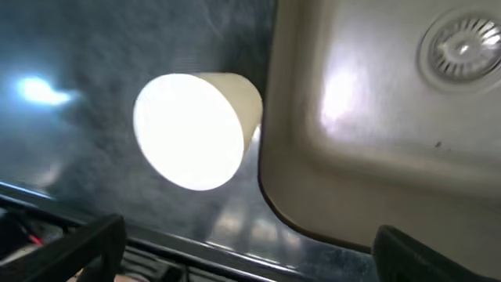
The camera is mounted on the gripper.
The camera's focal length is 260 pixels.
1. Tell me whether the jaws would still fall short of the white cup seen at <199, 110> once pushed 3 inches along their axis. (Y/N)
N
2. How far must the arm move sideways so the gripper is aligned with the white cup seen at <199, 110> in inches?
1.1 inches to the left
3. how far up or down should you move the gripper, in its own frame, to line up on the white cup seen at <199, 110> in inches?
1.1 inches up
